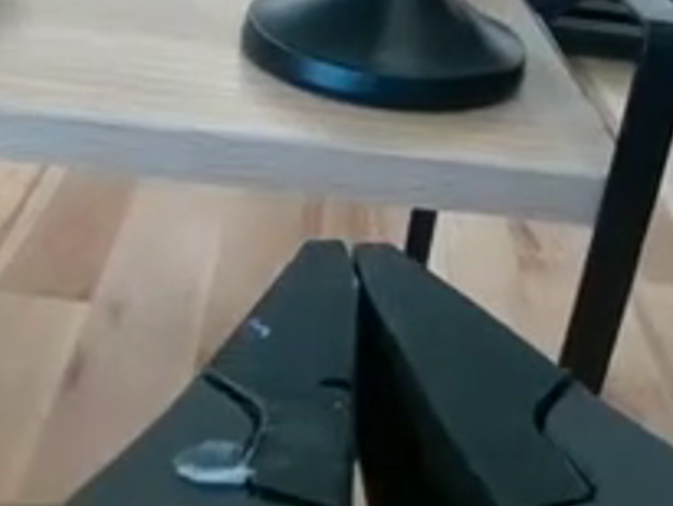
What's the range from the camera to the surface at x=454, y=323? It's roughly 0.088m from the lens.
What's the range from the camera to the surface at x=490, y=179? It's roughly 0.221m from the lens.
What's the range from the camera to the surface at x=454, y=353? It's roughly 0.082m from the lens.
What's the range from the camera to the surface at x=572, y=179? It's roughly 0.223m from the lens.
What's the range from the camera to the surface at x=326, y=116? It's roughly 0.229m from the lens.
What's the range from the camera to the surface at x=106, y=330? It's roughly 0.377m from the lens.
